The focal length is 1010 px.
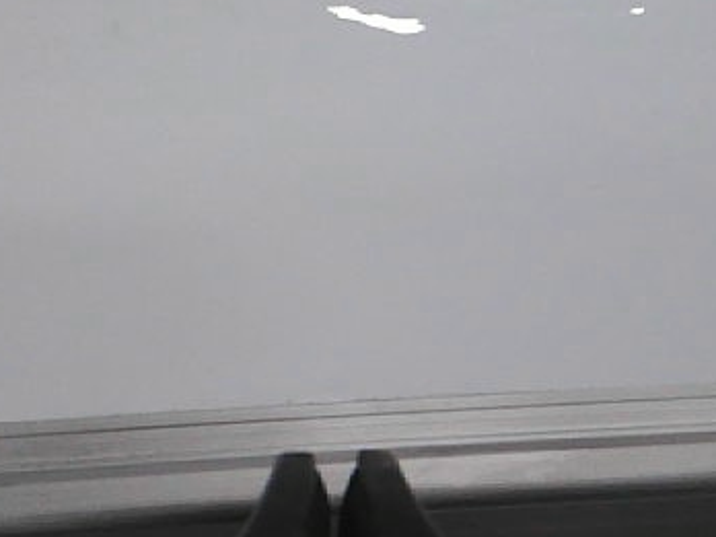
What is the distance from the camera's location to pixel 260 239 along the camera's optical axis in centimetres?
19.2

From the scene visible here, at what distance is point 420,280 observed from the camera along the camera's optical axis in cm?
19.3

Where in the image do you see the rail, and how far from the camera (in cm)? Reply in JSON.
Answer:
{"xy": [601, 414], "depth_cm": 19.1}

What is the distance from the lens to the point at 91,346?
18.7cm

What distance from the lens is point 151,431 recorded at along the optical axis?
184 mm

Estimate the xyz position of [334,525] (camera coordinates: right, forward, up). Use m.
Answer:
(-0.002, 0.098, -0.024)

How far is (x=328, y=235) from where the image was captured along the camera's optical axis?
193 mm

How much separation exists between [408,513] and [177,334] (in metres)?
0.100

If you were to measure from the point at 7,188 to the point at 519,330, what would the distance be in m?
0.101

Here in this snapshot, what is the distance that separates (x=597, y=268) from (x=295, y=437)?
66 mm

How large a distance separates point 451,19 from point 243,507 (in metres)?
0.101

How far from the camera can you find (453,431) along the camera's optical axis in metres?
0.188

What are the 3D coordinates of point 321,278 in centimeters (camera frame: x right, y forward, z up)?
(-0.7, 19.2, -0.2)

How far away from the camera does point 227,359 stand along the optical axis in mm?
188

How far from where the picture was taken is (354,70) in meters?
0.198
